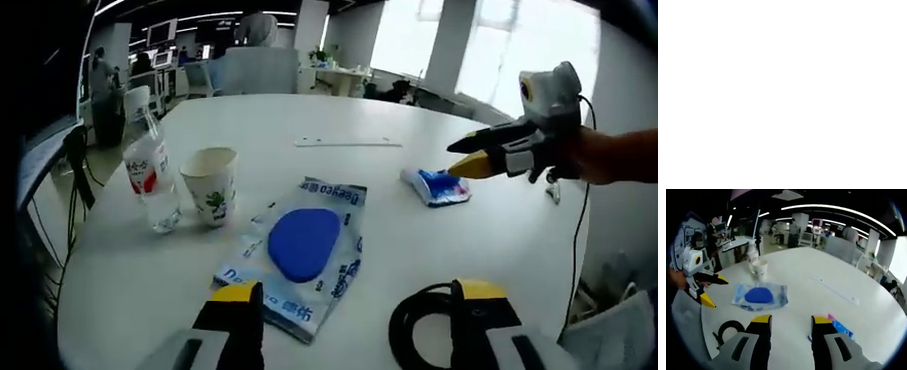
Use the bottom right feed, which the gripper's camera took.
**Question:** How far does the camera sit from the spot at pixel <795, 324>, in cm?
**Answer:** 21.2 cm

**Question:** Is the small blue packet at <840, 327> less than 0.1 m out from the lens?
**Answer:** no

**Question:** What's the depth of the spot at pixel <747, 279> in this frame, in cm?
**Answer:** 36.3 cm

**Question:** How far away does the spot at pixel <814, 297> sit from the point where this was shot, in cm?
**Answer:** 30.3 cm

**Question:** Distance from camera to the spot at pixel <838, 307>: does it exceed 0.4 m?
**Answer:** no

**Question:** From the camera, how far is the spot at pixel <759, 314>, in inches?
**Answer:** 9.0 in

